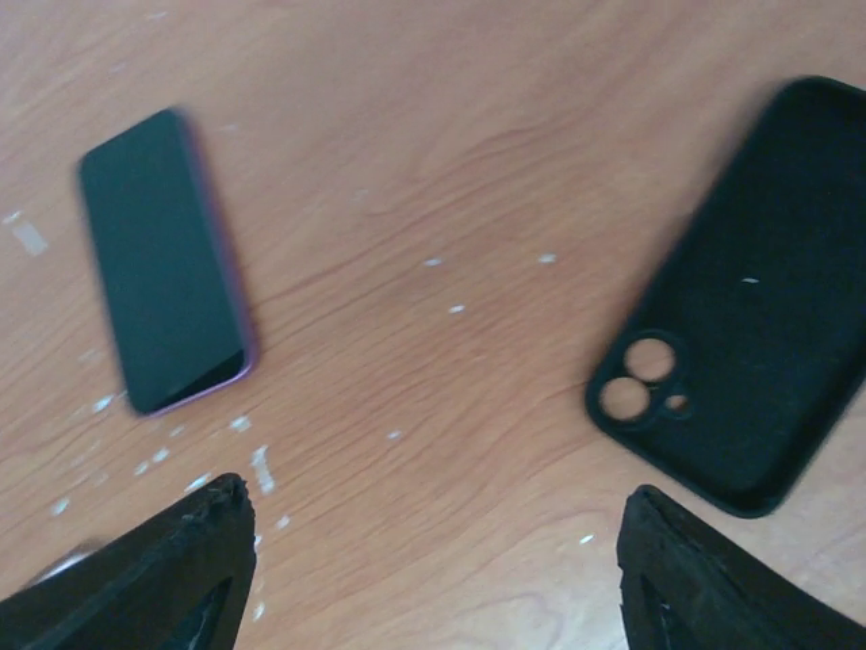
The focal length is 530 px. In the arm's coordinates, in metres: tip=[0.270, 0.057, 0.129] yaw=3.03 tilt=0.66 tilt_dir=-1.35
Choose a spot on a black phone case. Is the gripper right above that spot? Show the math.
Black phone case: at (751, 285)
Spot straight below the gripper: (518, 442)
Offset right in the picture ≈ 0.088 m
Offset up in the picture ≈ 0.057 m
Picture right, in the arm's axes = (cos(yaw), sin(yaw)) = (cos(3.03), sin(3.03)) = (-0.994, 0.111)
Picture up, in the arm's axes = (-sin(yaw), cos(yaw)) = (-0.111, -0.994)
Move = offset right × picture right + offset up × picture up = 0.088 × (-0.994, 0.111) + 0.057 × (-0.111, -0.994) = (-0.094, -0.047) m
Goal = tip + move = (0.270, 0.057) + (-0.094, -0.047) = (0.176, 0.010) m
Distance to move = √((-0.094)² + (-0.047)²) = 0.105 m
Lined up (within 0.02 m)? 0.105 ≥ 0.02, so no
